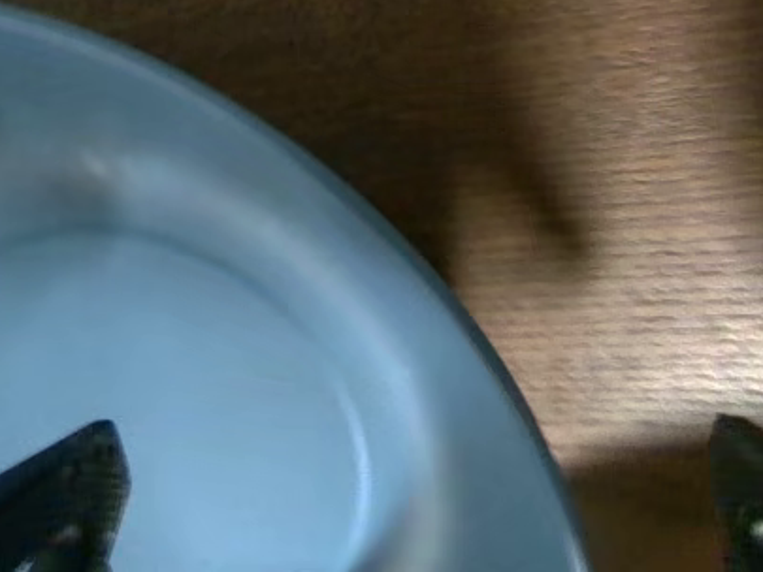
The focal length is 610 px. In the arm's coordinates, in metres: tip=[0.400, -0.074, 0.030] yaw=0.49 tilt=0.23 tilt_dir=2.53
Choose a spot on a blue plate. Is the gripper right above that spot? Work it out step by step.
Blue plate: at (93, 258)
Going straight down, the gripper lands at: (418, 372)
Gap right in the image ≈ -0.073 m
Gap up in the image ≈ 0.018 m
Image right, in the arm's axes = (cos(yaw), sin(yaw)) = (cos(0.49), sin(0.49)) = (0.882, 0.471)
Image up, in the arm's axes = (-sin(yaw), cos(yaw)) = (-0.471, 0.882)
Move = gap right · image right + gap up · image up = -0.073 · (0.882, 0.471) + 0.018 · (-0.471, 0.882) = (-0.073, -0.019) m
Target = tip + move = (0.400, -0.074) + (-0.073, -0.019) = (0.327, -0.093) m
Distance to move = √((-0.073)² + (-0.019)²) = 0.075 m
Lined up (within 0.02 m)? 0.075 ≥ 0.02, so no
